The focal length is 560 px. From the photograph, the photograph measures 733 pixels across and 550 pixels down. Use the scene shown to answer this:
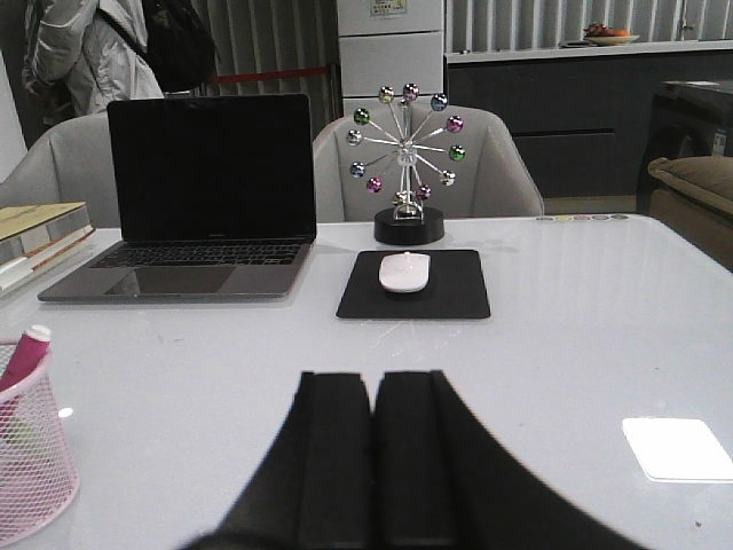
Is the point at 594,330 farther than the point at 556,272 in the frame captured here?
No

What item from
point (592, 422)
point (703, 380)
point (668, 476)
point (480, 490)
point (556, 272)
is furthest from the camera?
point (556, 272)

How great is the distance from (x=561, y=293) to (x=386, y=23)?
114.52 inches

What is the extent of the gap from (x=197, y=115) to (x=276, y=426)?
21.24 inches

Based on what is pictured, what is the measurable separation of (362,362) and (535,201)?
0.55 metres

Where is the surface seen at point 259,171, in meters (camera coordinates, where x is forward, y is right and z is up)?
(0.827, -0.151, 0.133)

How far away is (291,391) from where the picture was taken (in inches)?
18.84

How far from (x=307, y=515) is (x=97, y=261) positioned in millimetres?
792

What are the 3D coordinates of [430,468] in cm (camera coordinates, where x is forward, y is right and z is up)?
(9.0, 1.1, -3.3)

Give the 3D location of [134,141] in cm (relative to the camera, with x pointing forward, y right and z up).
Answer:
(83.6, -33.6, 17.7)

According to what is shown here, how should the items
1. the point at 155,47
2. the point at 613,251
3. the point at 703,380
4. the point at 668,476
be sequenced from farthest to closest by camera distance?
the point at 155,47 → the point at 613,251 → the point at 703,380 → the point at 668,476

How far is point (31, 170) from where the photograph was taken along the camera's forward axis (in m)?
1.19

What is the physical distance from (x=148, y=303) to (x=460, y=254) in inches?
15.67

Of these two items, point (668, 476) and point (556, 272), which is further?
point (556, 272)

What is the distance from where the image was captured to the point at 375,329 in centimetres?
57.4

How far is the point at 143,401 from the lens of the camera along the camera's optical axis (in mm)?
475

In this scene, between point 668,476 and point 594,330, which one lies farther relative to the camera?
point 594,330

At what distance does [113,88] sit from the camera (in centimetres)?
181.5

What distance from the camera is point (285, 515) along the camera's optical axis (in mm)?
78

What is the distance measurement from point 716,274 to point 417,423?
0.68m

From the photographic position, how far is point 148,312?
2.101 feet

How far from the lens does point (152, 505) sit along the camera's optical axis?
0.36 meters

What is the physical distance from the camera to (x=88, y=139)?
124.0 centimetres
